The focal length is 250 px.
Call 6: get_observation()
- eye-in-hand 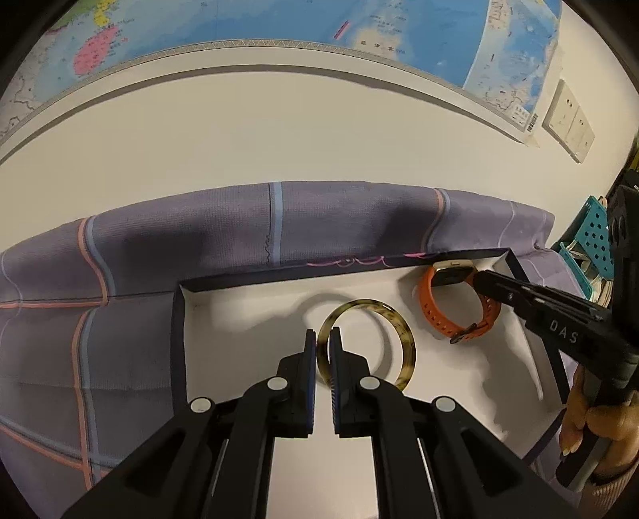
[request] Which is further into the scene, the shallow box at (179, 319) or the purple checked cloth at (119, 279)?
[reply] The purple checked cloth
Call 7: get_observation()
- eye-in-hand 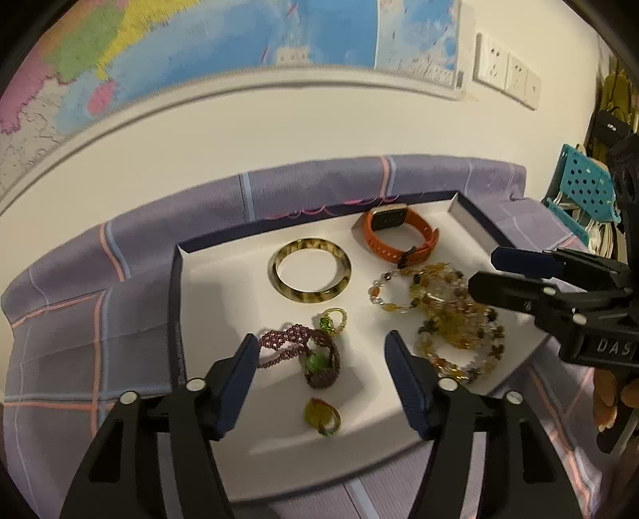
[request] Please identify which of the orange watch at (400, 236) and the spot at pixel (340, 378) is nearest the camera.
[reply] The spot at pixel (340, 378)
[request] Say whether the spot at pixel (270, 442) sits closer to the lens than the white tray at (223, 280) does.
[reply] Yep
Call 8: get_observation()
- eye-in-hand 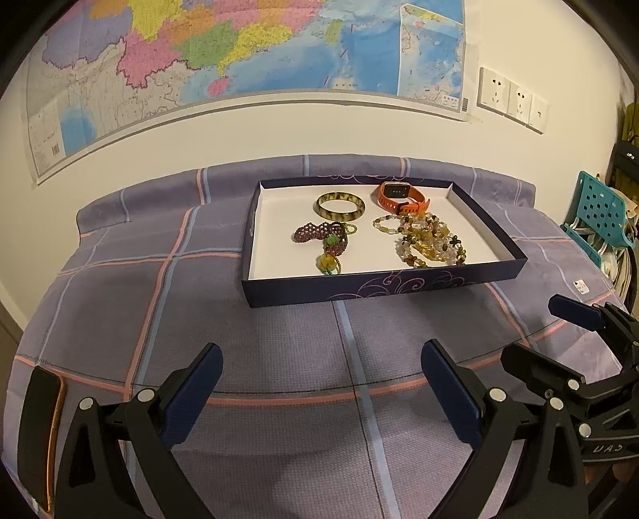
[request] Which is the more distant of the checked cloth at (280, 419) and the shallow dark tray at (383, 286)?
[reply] The shallow dark tray
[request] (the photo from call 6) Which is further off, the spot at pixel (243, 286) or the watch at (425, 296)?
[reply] The watch at (425, 296)
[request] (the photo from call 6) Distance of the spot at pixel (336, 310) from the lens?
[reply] 152 mm
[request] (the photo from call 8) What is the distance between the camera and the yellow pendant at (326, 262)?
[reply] 224 mm
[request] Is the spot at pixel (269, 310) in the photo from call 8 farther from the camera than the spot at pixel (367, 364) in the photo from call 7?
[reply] Yep
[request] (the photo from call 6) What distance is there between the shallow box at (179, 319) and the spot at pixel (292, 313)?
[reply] 71 mm
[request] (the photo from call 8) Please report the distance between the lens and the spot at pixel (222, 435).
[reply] 120 mm
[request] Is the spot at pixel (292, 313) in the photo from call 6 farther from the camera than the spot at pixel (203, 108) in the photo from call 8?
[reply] Nope
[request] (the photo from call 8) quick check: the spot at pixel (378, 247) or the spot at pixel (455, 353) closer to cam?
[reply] The spot at pixel (455, 353)
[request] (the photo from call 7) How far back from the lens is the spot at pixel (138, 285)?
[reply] 185 mm
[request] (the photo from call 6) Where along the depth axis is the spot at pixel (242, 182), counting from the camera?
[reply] 176 mm
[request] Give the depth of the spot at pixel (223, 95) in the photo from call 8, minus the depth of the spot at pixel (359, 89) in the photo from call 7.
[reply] 66 mm
